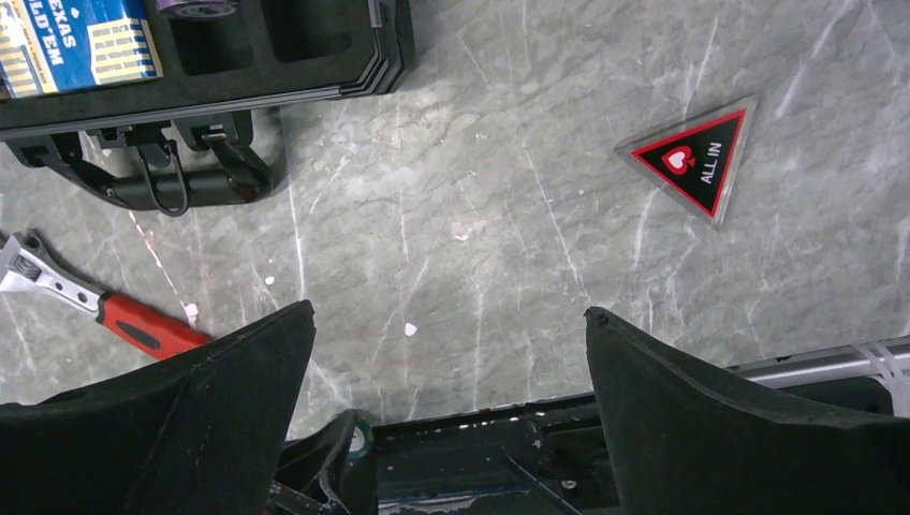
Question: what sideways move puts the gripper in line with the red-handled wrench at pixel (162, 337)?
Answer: 223 mm left, approximately.

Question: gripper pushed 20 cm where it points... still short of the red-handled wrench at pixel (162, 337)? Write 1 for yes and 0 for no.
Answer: 0

